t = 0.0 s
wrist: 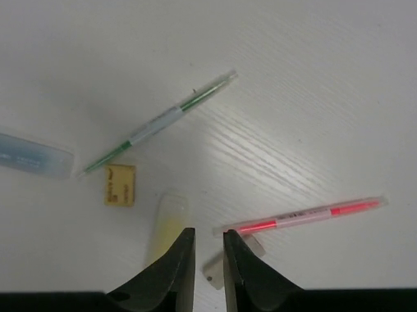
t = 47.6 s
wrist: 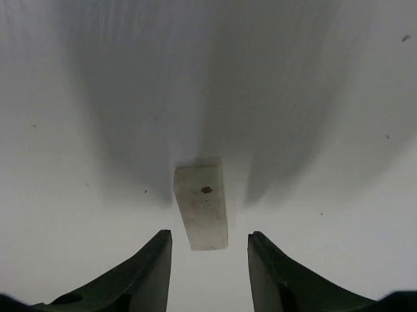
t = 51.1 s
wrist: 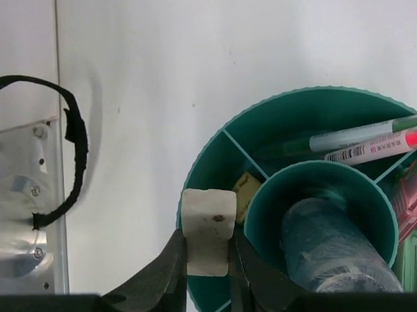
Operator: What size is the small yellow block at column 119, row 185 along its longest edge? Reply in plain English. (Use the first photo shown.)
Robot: From one end to the other, the small yellow block at column 119, row 185 is roughly 33 mm.
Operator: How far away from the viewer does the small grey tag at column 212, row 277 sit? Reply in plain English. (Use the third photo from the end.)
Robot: The camera is separated from the small grey tag at column 212, row 277 by 275 mm.
